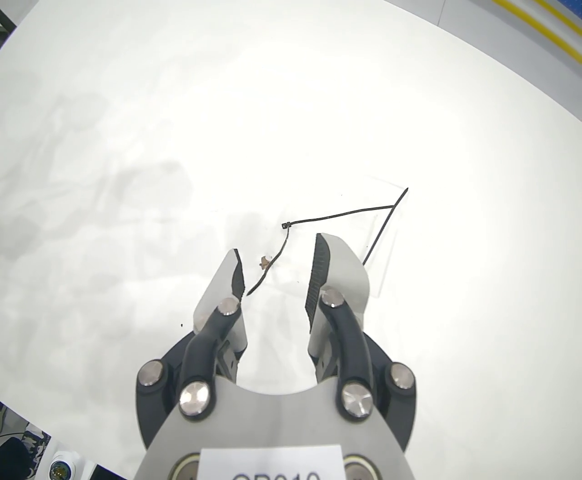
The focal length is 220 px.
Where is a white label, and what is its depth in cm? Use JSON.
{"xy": [322, 462], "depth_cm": 4.7}
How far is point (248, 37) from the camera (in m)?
0.25
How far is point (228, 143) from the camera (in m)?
0.23
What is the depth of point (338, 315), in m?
0.08
